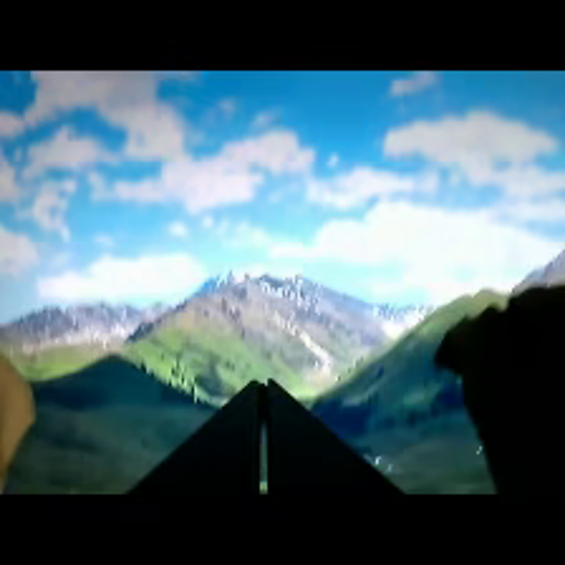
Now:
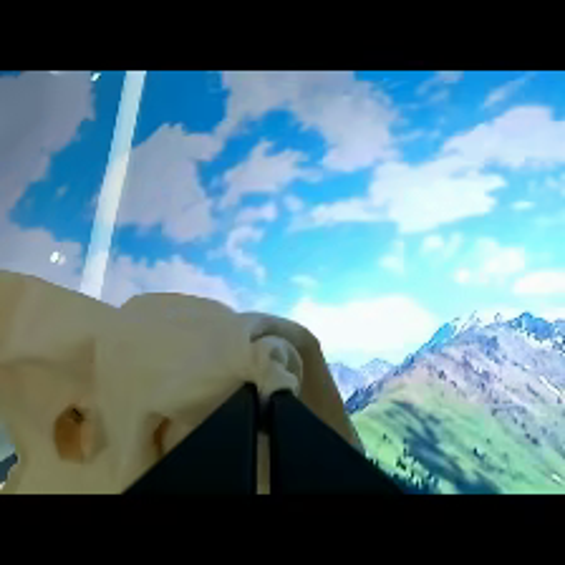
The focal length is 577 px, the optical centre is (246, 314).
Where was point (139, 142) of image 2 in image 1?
out of view
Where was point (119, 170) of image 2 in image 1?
out of view
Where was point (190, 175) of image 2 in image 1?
out of view
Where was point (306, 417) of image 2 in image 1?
on the gripper
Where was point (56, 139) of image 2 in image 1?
out of view
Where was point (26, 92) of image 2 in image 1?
out of view
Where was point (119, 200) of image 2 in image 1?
out of view
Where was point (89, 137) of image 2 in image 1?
out of view
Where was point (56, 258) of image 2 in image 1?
out of view
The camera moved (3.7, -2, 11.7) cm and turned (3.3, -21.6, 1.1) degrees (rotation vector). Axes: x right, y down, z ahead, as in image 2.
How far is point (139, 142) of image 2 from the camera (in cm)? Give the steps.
In image 1: out of view, so can't triangulate
Depth by eye ~ 73.1 cm
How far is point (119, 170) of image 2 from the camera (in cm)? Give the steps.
In image 1: out of view, so can't triangulate
Depth by eye ~ 73.1 cm
